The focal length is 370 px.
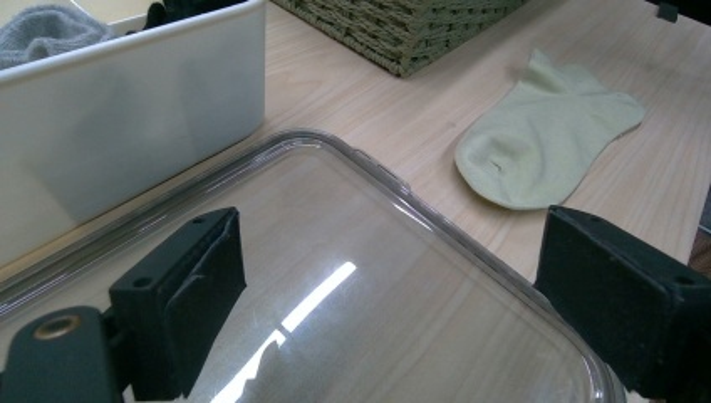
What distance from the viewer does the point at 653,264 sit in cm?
6.5

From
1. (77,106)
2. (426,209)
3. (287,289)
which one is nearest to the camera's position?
(77,106)

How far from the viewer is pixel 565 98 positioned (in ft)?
0.89

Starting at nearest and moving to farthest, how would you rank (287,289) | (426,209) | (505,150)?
(287,289) → (426,209) → (505,150)

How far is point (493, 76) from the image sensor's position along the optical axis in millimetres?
284

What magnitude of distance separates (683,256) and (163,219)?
0.27m

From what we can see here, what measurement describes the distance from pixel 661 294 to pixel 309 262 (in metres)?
0.13

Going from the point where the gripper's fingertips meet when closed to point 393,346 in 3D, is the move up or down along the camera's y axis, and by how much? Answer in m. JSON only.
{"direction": "down", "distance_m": 0.051}

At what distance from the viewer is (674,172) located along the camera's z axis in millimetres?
242

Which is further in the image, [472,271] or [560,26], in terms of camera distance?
[560,26]

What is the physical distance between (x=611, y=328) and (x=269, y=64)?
245 mm

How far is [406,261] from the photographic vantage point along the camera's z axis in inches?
6.76

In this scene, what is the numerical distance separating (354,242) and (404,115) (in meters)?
0.11

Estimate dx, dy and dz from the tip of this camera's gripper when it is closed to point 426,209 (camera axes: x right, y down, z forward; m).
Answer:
(0.027, -0.004, 0.077)

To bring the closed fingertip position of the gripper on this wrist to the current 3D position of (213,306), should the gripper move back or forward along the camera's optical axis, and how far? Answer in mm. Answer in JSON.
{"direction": "back", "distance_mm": 34}

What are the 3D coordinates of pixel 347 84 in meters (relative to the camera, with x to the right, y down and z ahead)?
(-0.006, -0.081, 0.251)

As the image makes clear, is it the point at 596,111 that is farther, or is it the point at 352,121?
the point at 596,111

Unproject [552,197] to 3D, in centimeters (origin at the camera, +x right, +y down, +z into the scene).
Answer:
(11.4, -0.3, 21.0)

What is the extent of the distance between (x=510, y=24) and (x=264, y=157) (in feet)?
0.93

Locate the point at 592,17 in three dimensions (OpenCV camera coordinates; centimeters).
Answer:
(25.0, -19.4, 38.0)

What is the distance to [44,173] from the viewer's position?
0.13 m

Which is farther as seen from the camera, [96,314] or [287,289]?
[287,289]

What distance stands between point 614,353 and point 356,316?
98mm

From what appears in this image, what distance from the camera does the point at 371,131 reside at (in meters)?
0.23

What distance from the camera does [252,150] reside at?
198 millimetres

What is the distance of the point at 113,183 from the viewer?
155 millimetres

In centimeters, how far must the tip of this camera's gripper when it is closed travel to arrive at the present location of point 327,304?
5.8
